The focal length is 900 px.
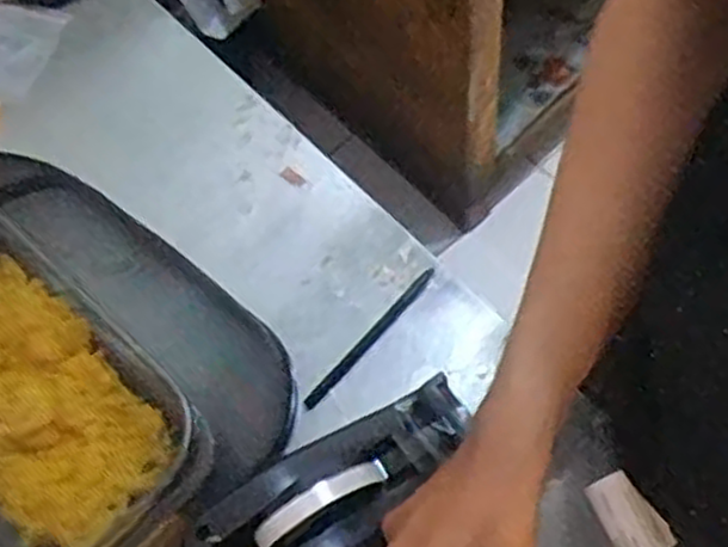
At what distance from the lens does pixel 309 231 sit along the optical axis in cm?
69.0

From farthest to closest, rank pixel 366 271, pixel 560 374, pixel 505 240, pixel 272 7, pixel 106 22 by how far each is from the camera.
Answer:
pixel 505 240 > pixel 272 7 > pixel 106 22 > pixel 366 271 > pixel 560 374

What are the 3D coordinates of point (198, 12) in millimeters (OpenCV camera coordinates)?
(-252, -396, 1412)

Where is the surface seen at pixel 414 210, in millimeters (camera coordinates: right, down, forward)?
(85, -103, 1509)

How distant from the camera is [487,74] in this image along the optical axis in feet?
3.92

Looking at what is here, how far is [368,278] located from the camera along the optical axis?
67.2 cm

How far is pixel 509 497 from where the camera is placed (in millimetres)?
457

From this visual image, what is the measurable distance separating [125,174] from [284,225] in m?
0.13

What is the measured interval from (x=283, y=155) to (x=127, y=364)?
0.21 metres

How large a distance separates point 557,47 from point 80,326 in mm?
1041

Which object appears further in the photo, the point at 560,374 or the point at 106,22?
the point at 106,22

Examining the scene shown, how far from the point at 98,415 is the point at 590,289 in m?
0.35

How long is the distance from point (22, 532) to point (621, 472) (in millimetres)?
396

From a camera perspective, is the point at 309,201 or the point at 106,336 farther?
the point at 309,201

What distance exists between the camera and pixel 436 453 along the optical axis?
52.5cm

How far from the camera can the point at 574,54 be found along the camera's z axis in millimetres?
1476

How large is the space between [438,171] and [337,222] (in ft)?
2.15

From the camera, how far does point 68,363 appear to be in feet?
2.04

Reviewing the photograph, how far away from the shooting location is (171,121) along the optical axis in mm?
745

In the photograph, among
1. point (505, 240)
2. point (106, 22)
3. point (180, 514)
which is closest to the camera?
point (180, 514)

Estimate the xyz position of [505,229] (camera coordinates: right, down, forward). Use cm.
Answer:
(24.7, -7.5, 157.6)

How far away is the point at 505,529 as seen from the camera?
458mm

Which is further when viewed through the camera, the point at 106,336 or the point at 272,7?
the point at 272,7
